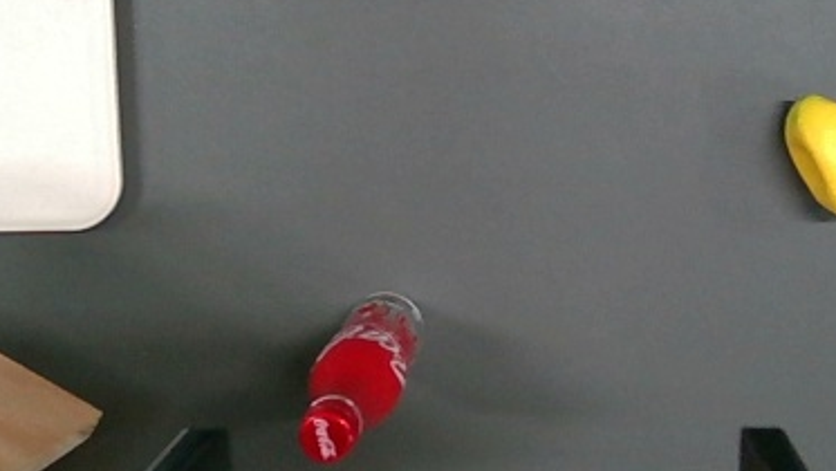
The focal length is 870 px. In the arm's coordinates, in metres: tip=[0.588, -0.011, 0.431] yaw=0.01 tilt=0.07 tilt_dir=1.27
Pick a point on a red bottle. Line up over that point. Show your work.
Red bottle: at (359, 380)
Going straight down, the gripper lands at: (506, 187)
Offset right in the picture ≈ -0.080 m
Offset up in the picture ≈ -0.088 m
Picture right, in the arm's axes = (cos(yaw), sin(yaw)) = (cos(0.01), sin(0.01)) = (1.000, 0.010)
Picture up, in the arm's axes = (-sin(yaw), cos(yaw)) = (-0.010, 1.000)
Move = offset right × picture right + offset up × picture up = -0.080 × (1.000, 0.010) + (-0.088) × (-0.010, 1.000) = (-0.079, -0.089) m
New position = tip + move = (0.588, -0.011) + (-0.079, -0.089) = (0.509, -0.100) m
Length of the move = √((-0.079)² + (-0.089)²) = 0.119 m
Lined up to begin with (within 0.02 m)? 0.119 ≥ 0.02, so no
